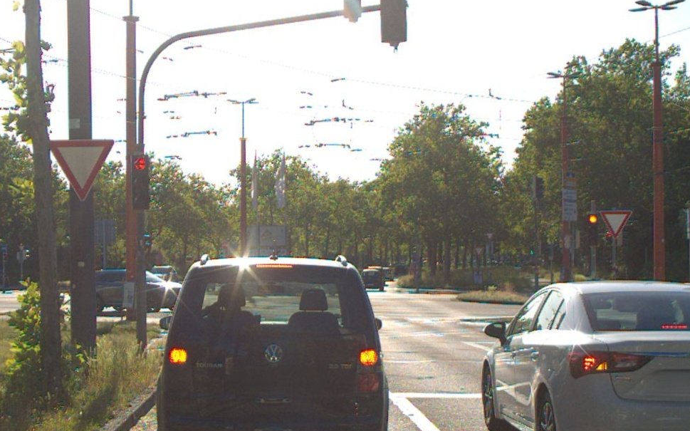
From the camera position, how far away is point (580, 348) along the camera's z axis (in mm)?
8615

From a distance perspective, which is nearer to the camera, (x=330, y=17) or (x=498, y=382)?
(x=498, y=382)

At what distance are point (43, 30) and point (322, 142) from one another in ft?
81.7

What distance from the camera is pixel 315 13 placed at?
1763cm

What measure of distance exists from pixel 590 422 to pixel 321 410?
1.98 meters

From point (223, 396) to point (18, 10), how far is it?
625 centimetres

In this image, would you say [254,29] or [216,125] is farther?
[216,125]

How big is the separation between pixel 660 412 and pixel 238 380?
2.98 m

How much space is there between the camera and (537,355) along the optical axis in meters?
9.65

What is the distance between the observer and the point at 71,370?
12477mm

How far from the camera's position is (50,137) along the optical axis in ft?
40.4

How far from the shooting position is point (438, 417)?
12.4 metres

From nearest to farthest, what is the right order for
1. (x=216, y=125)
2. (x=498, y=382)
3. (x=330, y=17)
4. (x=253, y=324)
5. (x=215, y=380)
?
(x=215, y=380) → (x=253, y=324) → (x=498, y=382) → (x=330, y=17) → (x=216, y=125)

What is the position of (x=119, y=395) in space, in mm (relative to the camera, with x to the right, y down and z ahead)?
(-2523, 1911, 12693)

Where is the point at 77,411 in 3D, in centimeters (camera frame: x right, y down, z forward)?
(-265, 185, 1126)

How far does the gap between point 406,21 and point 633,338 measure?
31.0ft

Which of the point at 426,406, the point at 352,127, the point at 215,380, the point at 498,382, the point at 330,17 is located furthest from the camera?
the point at 352,127

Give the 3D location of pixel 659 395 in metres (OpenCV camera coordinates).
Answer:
(2.24, 1.23, 8.32)

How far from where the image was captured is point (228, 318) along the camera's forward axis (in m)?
9.58

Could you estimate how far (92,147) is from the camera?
47.1 ft

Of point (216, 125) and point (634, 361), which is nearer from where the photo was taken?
point (634, 361)

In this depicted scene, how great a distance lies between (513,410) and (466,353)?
12.6 metres

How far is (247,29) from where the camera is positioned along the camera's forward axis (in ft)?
58.3
